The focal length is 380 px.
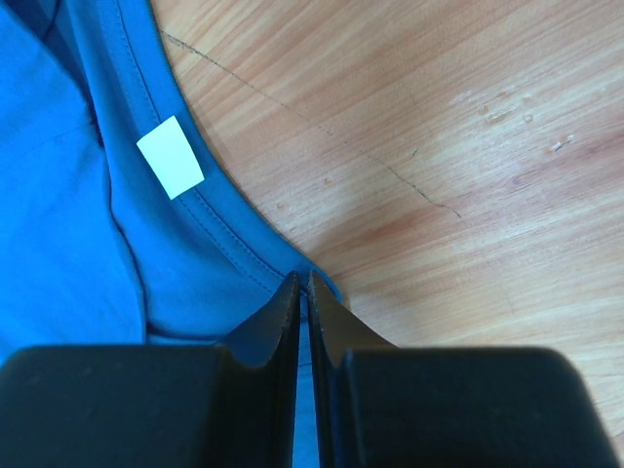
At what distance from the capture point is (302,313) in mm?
149

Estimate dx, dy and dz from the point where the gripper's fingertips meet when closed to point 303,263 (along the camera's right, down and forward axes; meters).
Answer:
(0.000, -0.008, -0.002)

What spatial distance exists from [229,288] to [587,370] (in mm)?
138

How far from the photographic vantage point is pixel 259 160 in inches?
5.50

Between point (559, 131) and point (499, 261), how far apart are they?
45mm

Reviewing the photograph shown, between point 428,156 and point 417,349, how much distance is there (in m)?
0.102

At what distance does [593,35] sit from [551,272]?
0.072 m

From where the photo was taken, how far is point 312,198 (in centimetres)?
13.9

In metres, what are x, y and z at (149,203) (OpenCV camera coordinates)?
(-0.063, -0.012, 0.151)

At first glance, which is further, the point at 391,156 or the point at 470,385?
the point at 391,156

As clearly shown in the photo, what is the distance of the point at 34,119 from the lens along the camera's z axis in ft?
0.494

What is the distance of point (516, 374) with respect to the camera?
0.031 m

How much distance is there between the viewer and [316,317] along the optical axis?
100mm

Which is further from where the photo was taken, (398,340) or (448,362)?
(398,340)

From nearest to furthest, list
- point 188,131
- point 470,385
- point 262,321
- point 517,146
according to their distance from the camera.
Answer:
point 470,385 → point 262,321 → point 517,146 → point 188,131

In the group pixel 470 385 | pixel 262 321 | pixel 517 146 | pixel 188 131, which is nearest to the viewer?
pixel 470 385

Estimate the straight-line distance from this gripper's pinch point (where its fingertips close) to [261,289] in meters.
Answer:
0.019

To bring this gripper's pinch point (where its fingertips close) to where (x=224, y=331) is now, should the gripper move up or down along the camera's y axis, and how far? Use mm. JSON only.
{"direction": "down", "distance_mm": 24}

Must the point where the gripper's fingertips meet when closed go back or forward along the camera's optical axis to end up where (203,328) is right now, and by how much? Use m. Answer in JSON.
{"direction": "forward", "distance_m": 0.020}

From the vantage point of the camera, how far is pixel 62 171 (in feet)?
0.510

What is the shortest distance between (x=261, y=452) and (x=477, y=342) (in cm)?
10.6

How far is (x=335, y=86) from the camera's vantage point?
0.124 meters

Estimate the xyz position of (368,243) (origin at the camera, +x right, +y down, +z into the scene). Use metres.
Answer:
(0.022, 0.004, 0.139)

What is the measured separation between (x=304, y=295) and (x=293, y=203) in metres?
0.037

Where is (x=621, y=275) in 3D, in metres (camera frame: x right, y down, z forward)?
(0.101, 0.014, 0.120)

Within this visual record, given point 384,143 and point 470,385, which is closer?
point 470,385

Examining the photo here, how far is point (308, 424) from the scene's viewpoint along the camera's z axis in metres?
0.170
